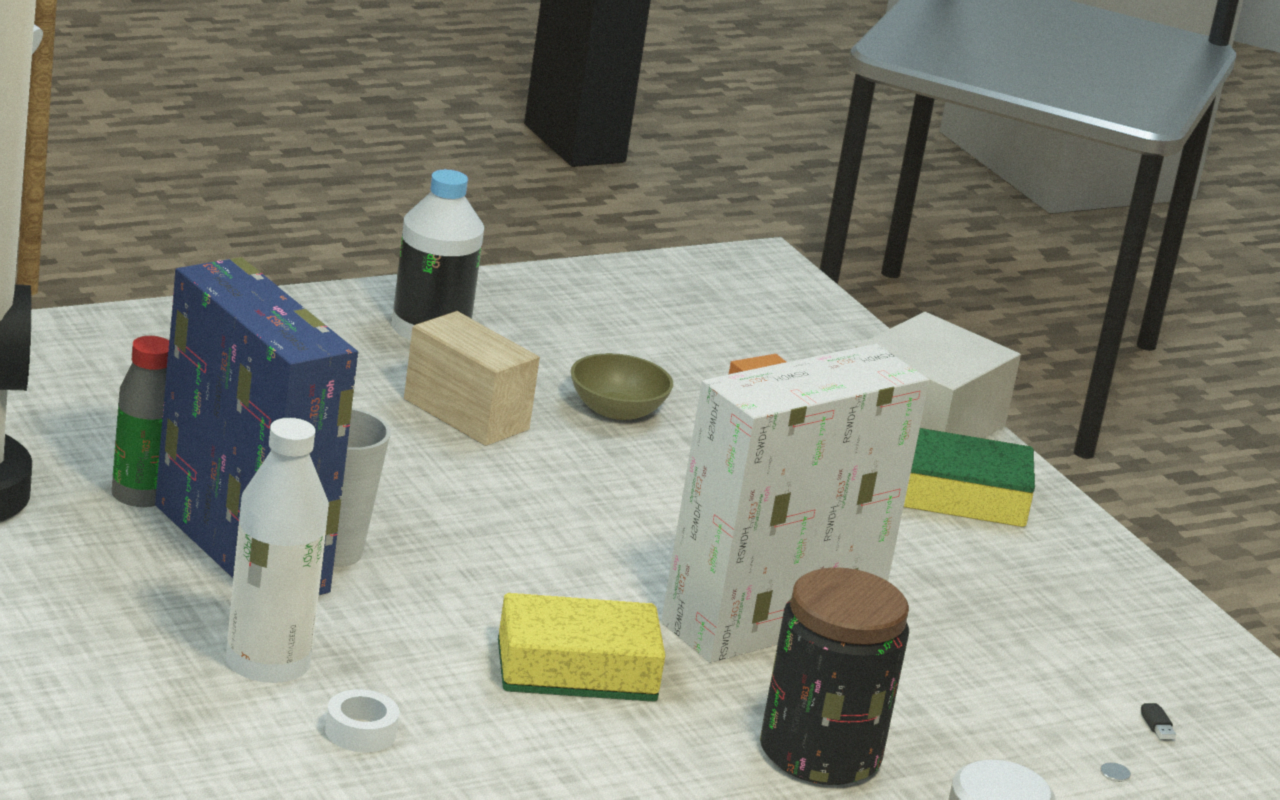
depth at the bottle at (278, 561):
2.24 metres
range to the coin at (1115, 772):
2.34 metres
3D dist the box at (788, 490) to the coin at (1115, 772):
0.31 metres
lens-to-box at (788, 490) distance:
2.36 metres
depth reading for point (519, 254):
4.61 metres
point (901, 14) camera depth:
4.34 metres
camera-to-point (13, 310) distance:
2.37 metres
